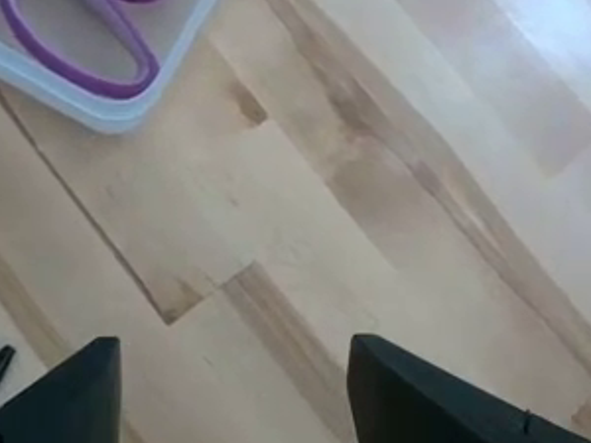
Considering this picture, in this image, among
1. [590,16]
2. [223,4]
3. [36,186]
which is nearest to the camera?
[36,186]

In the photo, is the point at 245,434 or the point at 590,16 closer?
the point at 245,434

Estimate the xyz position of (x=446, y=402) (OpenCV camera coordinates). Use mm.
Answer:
(18, 22, 81)

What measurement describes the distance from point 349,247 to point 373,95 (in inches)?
2.71

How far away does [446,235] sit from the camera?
10.99 inches

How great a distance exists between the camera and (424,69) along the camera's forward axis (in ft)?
0.980

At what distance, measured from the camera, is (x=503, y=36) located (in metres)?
0.319

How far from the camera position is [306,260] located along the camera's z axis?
254 mm

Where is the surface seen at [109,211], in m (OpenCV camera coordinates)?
(-0.069, -0.004, 0.233)

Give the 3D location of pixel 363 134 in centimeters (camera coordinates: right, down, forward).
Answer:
(2.7, -3.6, 27.9)

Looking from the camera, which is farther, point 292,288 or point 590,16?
point 590,16

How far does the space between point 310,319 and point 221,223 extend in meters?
0.050

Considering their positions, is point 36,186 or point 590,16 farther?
point 590,16

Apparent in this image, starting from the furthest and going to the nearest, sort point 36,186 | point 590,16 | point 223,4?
point 590,16 > point 223,4 > point 36,186

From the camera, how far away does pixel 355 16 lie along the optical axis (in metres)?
0.294

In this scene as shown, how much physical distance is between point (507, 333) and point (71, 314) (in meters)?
0.175

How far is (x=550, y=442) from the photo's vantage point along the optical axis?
73mm

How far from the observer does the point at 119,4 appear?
0.254 meters

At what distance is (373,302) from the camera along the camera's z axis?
0.259 meters

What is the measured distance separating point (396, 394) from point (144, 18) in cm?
21.4

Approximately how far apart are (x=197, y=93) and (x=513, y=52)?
0.152m

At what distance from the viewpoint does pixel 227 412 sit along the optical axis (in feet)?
0.746

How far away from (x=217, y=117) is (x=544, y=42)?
0.544 feet
